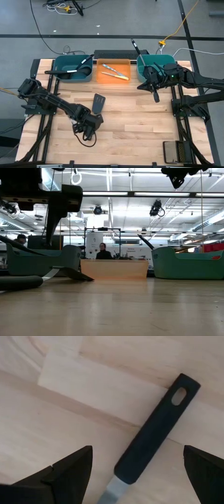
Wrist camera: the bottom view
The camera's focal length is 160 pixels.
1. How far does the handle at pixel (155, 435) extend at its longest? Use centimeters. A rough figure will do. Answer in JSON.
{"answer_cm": 12}
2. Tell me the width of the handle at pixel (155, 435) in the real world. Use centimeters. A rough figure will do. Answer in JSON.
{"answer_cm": 2}
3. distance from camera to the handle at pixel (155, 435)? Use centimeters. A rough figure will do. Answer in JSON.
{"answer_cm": 15}
